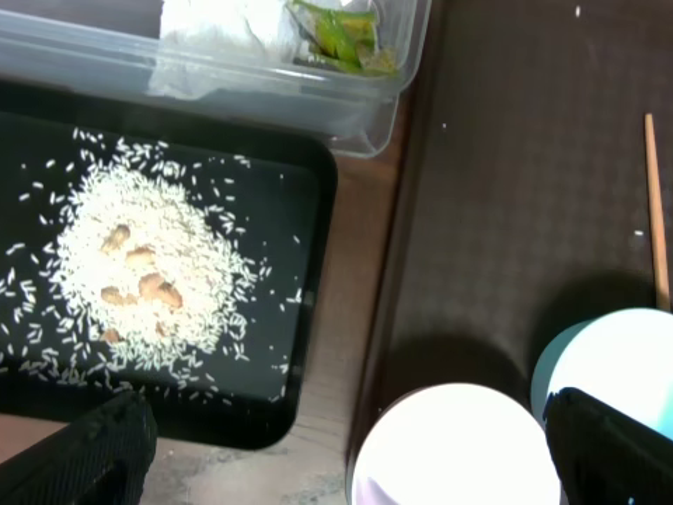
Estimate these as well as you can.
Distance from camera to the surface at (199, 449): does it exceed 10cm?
yes
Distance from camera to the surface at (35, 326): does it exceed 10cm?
yes
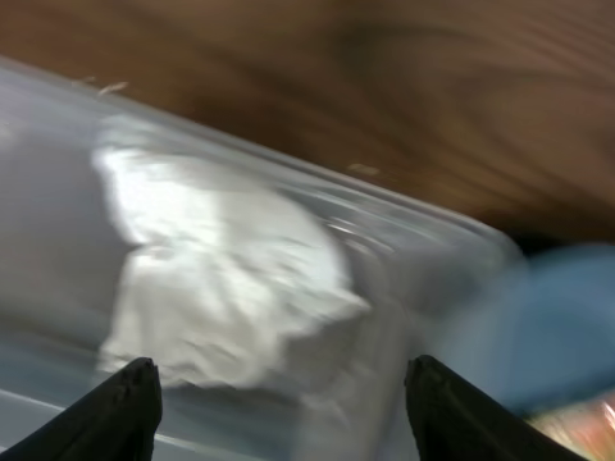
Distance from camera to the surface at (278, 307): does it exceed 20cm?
yes
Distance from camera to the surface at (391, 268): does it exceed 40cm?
no
